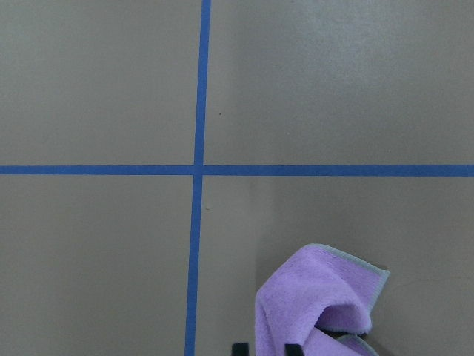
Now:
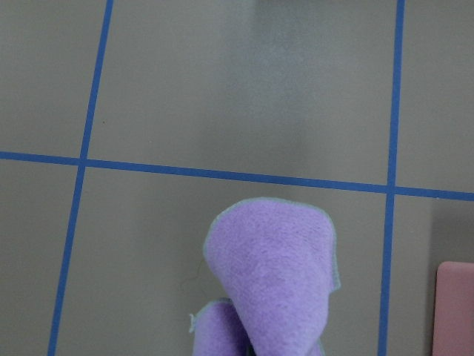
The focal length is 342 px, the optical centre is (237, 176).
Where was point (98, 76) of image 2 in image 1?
[205, 53]
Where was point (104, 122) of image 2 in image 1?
[220, 113]
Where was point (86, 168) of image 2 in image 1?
[203, 178]
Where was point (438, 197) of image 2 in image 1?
out of view
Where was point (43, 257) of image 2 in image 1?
[162, 300]
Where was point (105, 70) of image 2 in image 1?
[214, 45]
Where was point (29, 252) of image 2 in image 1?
[144, 293]
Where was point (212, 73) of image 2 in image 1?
[367, 25]
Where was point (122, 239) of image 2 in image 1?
[264, 272]
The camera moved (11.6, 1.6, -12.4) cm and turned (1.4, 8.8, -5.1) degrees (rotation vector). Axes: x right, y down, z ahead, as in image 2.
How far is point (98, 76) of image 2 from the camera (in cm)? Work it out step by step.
In image 1: (205, 53)
Lens distortion: small
Corrected for the turn = (205, 53) rotated by (-1.4, -8.8, 5.1) degrees = (162, 55)
Shift in x = 162 - 98 = 64 px
Pixels from centre = 162 - 237 = -75 px
Depth = (focal length * move right - pixels from centre * move ahead) / shift = (342 * 11.6 - (-75) * (-12.4)) / 64 = (3967.2 - 930) / 64 = 3037.2 / 64 = 47.5 cm
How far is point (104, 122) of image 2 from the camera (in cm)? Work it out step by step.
In image 1: (220, 113)
Lens distortion: small
Corrected for the turn = (220, 113) rotated by (-1.4, -8.8, 5.1) degrees = (172, 117)
Shift in x = 172 - 104 = 68 px
Pixels from centre = 172 - 237 = -65 px
Depth = (focal length * move right - pixels from centre * move ahead) / shift = (342 * 11.6 - (-65) * (-12.4)) / 68 = (3967.2 - 806) / 68 = 3161.2 / 68 = 46.5 cm
